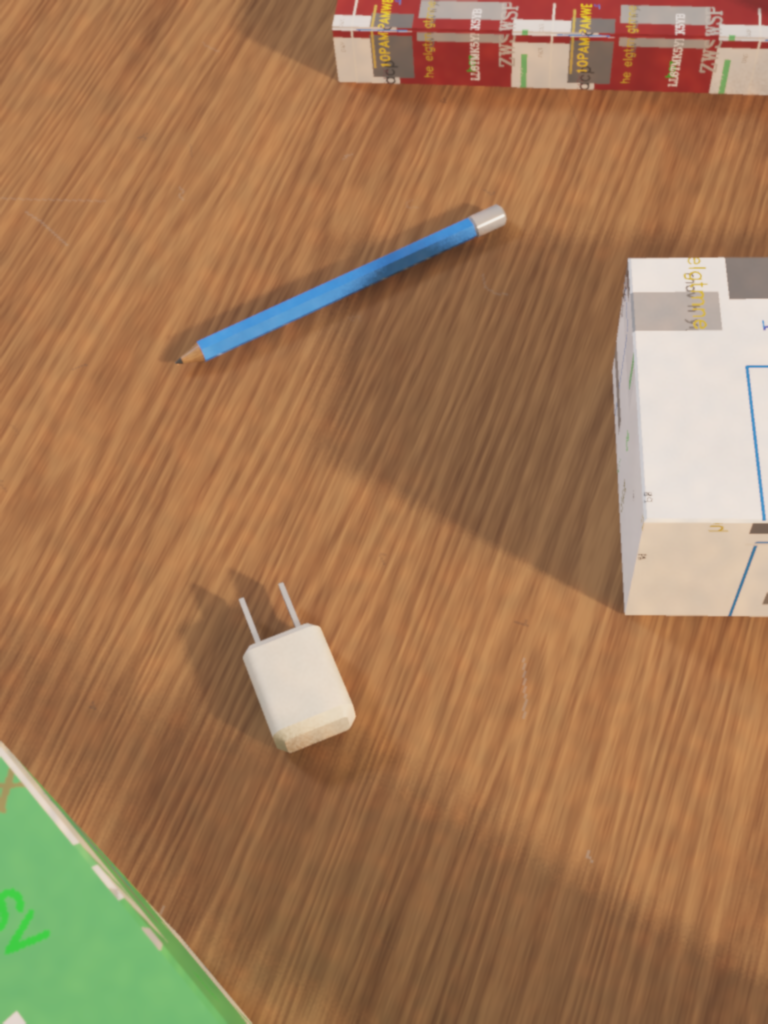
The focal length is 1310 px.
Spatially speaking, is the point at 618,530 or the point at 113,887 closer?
the point at 113,887

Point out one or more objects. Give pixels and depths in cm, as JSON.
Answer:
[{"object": "pencil", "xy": [345, 285], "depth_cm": 45.7}]

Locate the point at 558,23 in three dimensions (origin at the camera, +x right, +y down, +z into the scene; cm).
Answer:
(6.5, -18.2, 48.9)

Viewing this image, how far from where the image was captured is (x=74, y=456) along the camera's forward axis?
0.437 m

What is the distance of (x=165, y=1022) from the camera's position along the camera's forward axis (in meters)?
0.177

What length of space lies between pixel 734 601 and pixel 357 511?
0.393 feet

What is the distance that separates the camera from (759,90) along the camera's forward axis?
0.498 meters

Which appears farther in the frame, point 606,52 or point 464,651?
point 606,52

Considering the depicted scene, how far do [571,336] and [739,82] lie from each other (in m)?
0.133

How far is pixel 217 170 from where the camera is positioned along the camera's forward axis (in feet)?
1.637

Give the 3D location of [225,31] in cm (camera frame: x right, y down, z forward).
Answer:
(-6.5, -19.8, 53.8)

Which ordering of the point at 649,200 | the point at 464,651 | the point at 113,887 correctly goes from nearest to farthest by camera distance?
1. the point at 113,887
2. the point at 464,651
3. the point at 649,200

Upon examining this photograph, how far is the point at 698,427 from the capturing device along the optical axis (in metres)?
0.358

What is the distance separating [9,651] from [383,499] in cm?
12.5

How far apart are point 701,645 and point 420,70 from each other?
0.840 feet

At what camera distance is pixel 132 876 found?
1.197 ft

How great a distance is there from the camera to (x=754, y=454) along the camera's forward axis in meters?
0.352

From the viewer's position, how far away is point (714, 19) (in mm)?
484
